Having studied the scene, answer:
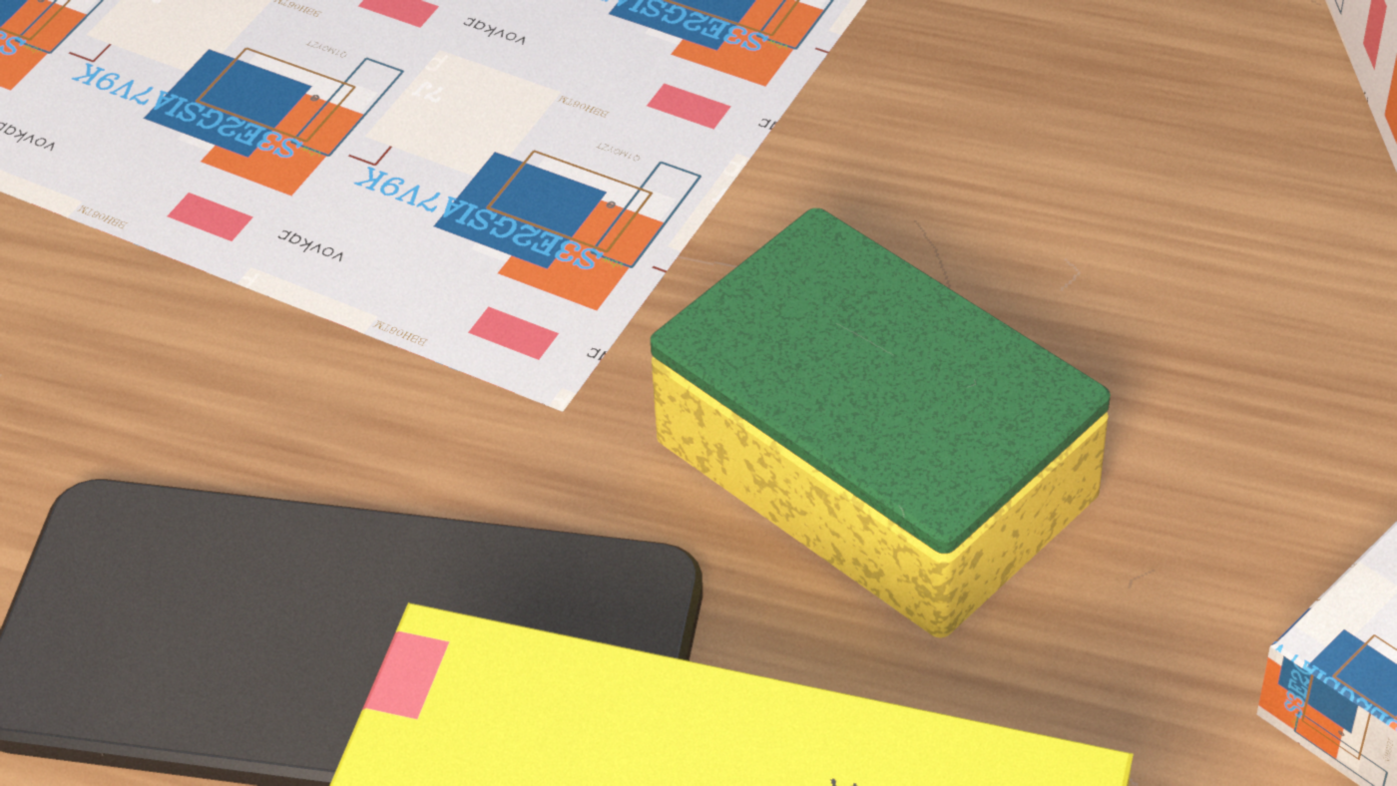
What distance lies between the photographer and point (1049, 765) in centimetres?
50.4

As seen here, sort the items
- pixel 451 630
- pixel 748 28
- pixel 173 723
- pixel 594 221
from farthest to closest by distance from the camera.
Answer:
pixel 748 28 > pixel 594 221 > pixel 173 723 > pixel 451 630

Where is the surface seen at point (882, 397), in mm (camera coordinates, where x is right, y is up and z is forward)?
(40, -1, 612)

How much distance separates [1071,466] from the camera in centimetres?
61.5

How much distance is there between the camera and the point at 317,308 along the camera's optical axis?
0.69 meters

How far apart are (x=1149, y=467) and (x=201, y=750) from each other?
22.0 centimetres

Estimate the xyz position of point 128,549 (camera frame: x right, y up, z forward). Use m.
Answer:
(-0.126, -0.035, 0.628)

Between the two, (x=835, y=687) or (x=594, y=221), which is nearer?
(x=835, y=687)

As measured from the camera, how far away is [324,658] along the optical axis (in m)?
0.61

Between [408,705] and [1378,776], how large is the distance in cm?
20.2

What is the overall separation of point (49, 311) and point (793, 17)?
0.21 m

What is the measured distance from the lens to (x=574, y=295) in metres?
0.69

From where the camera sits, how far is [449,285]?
68.8 cm

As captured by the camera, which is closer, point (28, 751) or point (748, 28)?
point (28, 751)

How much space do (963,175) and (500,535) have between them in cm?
16.1

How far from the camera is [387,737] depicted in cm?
51.3

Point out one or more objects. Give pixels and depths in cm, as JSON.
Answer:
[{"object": "sponge", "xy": [879, 418], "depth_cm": 60.8}]

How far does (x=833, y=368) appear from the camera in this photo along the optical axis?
0.62 meters
